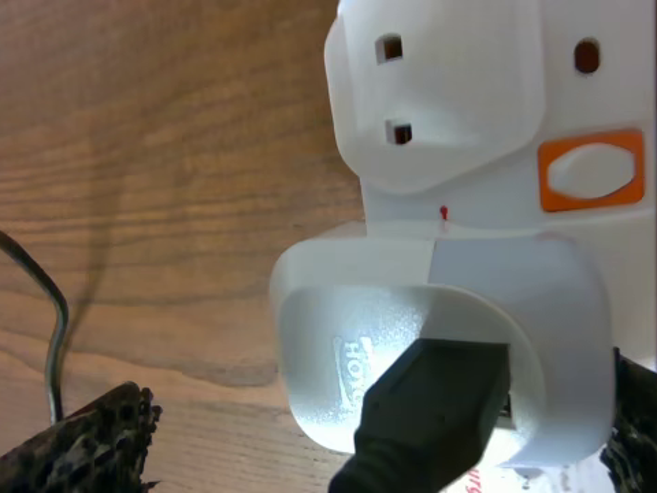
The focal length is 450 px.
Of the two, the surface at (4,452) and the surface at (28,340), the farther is the surface at (4,452).
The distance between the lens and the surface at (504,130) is 9.0 cm.
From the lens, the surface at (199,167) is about 16.6 cm away.
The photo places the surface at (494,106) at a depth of 9.0 cm.
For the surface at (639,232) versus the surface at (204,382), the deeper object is the surface at (204,382).
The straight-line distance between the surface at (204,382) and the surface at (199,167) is 9.2 cm.
